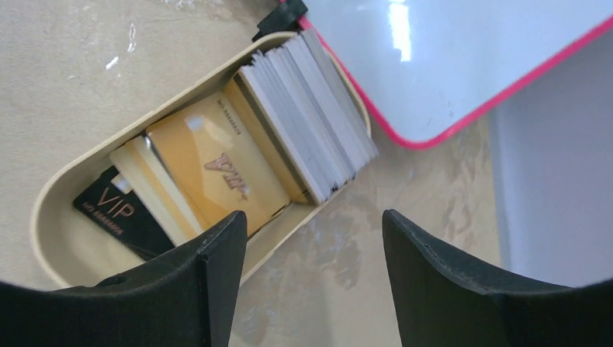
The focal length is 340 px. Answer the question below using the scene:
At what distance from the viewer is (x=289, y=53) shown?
18.7 centimetres

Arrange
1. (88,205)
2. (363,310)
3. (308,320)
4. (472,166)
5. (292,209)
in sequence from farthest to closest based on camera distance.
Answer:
(472,166), (363,310), (308,320), (292,209), (88,205)

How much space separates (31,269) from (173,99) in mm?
122

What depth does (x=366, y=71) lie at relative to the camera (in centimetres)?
22.0

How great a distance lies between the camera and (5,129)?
7.14 inches

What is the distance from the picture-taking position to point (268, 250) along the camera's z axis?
0.638 ft

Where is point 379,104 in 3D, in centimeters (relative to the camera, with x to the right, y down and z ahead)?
(4.9, -4.7, 22.8)

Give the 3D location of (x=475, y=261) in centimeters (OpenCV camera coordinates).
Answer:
(4.5, 2.4, 8.8)

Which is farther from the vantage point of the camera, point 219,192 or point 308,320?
point 308,320

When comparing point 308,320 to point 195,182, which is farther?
point 308,320

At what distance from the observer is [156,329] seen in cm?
6.6

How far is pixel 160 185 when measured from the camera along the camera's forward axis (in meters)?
0.199

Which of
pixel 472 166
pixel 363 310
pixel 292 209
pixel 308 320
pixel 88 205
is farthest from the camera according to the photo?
pixel 472 166

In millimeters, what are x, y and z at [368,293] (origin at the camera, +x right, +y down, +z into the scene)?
(52, 99, 274)

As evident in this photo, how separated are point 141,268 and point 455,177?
0.295m

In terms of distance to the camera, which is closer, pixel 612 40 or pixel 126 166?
pixel 126 166

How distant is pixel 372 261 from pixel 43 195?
221 mm

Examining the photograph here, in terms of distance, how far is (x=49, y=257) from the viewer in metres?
0.159

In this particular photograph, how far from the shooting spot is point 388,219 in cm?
13.6

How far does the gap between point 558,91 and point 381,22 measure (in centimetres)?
20.8

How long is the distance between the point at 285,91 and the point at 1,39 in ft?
0.492

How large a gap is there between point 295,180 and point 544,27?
0.171 meters

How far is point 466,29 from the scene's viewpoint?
201mm
